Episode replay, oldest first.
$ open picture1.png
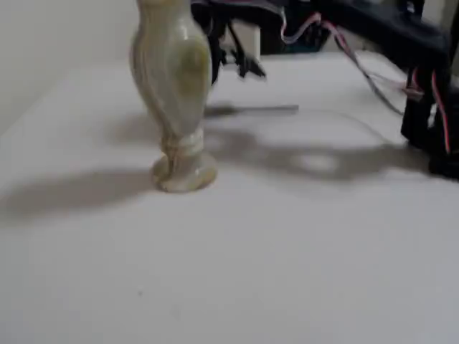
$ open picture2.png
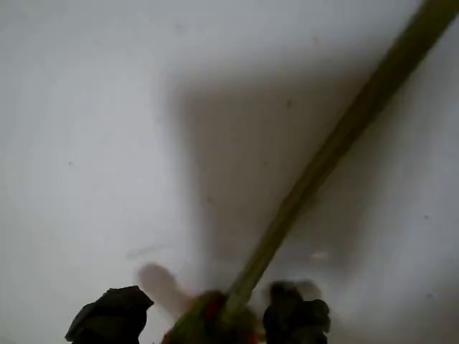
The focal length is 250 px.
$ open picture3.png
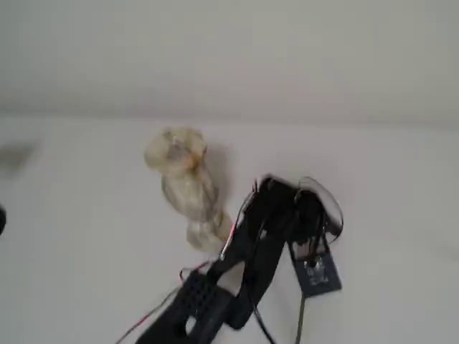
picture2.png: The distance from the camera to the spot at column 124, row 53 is 8.1 cm.
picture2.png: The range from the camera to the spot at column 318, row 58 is 7.1 cm.
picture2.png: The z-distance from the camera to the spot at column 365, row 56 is 6.8 cm.
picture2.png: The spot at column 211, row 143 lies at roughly 9.6 cm from the camera.
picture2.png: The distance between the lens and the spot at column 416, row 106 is 7.3 cm.
